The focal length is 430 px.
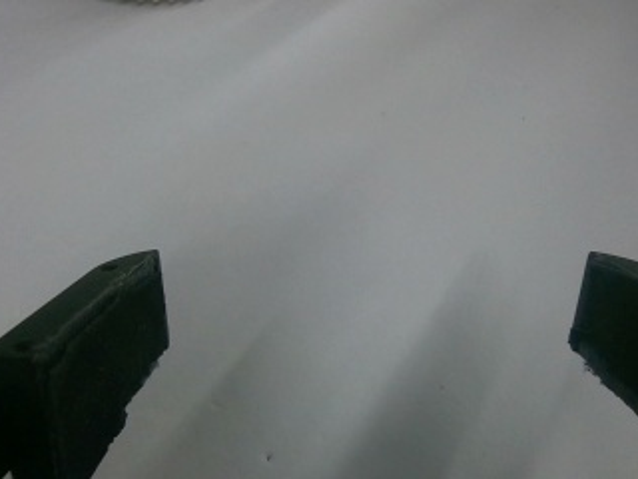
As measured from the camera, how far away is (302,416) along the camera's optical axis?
11.7 centimetres

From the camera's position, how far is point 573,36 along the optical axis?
0.735 feet

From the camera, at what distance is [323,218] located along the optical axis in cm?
15.2

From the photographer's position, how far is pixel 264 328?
0.425ft

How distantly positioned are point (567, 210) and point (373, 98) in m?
0.09

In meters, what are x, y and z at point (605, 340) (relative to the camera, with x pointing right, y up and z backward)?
(0.056, -0.020, -0.082)

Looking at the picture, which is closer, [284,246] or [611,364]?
[611,364]

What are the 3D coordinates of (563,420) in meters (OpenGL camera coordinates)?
(0.069, -0.051, -0.120)

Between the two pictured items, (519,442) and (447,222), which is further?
(447,222)

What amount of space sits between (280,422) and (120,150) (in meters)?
0.11

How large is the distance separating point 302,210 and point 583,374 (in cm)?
10.3

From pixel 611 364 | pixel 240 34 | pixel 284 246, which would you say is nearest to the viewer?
pixel 611 364

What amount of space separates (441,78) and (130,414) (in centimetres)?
18.1

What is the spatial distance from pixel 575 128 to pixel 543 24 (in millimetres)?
80

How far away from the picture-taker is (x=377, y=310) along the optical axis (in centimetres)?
13.5

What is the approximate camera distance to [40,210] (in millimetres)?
147

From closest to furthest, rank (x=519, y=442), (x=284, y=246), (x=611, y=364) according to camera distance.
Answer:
(x=611, y=364), (x=519, y=442), (x=284, y=246)

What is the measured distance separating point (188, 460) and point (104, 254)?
0.07 meters

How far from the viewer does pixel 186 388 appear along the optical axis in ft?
0.39

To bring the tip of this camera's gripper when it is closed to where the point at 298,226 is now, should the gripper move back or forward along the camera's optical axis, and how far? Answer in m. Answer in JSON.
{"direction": "forward", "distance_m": 0.037}

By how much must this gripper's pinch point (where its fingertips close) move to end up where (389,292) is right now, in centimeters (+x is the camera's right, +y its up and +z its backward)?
(0.9, -1.0, -2.6)

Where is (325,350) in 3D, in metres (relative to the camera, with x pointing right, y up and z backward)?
(0.002, -0.032, -0.127)

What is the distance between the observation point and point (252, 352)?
4.94 inches

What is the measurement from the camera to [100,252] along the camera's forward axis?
0.14 meters

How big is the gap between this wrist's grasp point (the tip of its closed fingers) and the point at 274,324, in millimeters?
37

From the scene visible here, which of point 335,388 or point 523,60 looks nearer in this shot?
point 335,388

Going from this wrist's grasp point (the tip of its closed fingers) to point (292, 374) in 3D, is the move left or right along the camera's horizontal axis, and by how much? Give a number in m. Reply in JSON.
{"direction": "left", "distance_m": 0.021}
